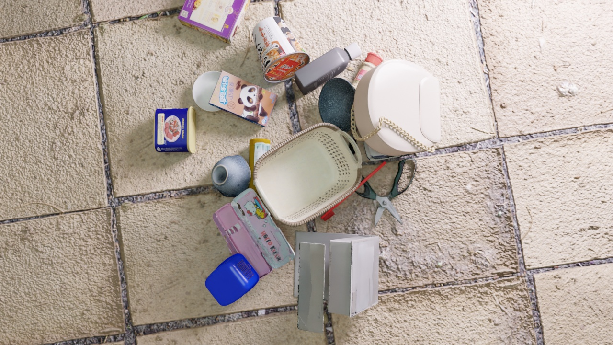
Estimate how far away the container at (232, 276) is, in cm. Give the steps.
Edges: (212, 295), (251, 264)
Real span ≈ 11.9 cm
Span in the image = √((251 − 212)² + (295 − 264)²) = 50 px
Focal length ≈ 440 px
Distance from the camera = focal length × real span ÷ span in the image = 440 × 11.9 ÷ 50 = 104.7 cm
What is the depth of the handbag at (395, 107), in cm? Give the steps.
Edges: (395, 59), (395, 156)
Real span ≈ 22.0 cm
Span in the image = 156 − 59 = 97 px
Distance from the camera = focal length × real span ÷ span in the image = 440 × 22.0 ÷ 97 = 99.8 cm
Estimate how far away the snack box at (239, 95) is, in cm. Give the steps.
Edges: (214, 86), (272, 111)
Real span ≈ 15.5 cm
Span in the image = √((272 − 214)² + (111 − 86)²) = 63 px
Distance from the camera = focal length × real span ÷ span in the image = 440 × 15.5 ÷ 63 = 108.3 cm
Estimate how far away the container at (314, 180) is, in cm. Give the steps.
Edges: (264, 203), (355, 142)
Real span ≈ 25.6 cm
Span in the image = √((355 − 264)² + (203 − 142)²) = 110 px
Distance from the camera = focal length × real span ÷ span in the image = 440 × 25.6 ÷ 110 = 102.4 cm
